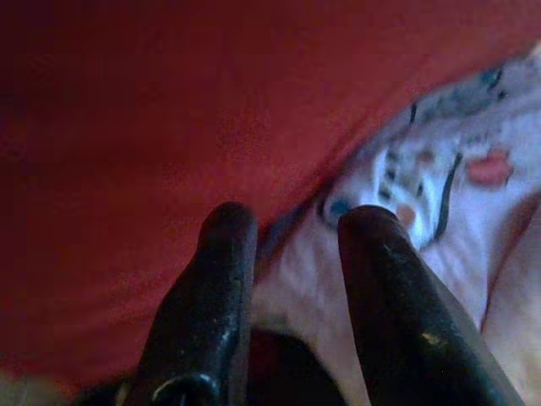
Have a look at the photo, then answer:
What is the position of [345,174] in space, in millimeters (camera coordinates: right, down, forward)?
(90, -34, 419)

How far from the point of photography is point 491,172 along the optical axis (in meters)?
0.42

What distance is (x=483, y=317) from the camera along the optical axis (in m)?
0.32

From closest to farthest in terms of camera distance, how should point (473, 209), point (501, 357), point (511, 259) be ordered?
point (501, 357) < point (511, 259) < point (473, 209)

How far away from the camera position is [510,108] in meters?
0.51

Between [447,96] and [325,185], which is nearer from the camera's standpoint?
[325,185]

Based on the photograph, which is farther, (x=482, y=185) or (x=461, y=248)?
(x=482, y=185)

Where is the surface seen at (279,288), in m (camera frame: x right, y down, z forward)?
(0.007, 0.099, 0.390)

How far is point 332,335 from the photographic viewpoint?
13.72 inches

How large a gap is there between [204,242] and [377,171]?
1.186 ft

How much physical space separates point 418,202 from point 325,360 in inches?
8.21

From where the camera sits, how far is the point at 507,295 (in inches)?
12.63

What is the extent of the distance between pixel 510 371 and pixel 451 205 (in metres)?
0.18

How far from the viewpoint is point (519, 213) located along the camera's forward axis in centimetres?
38.9

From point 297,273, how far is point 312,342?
7.5cm

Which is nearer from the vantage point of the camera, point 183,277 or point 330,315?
point 183,277

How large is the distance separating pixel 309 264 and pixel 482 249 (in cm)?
18.7

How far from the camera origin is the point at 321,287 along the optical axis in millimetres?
367

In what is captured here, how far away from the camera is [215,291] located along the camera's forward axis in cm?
6.3

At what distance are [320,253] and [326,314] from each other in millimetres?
66

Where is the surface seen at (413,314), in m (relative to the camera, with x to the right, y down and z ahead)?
(0.024, 0.019, 0.058)

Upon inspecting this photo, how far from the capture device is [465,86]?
56.7 cm

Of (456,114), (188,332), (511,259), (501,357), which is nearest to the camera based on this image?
(188,332)
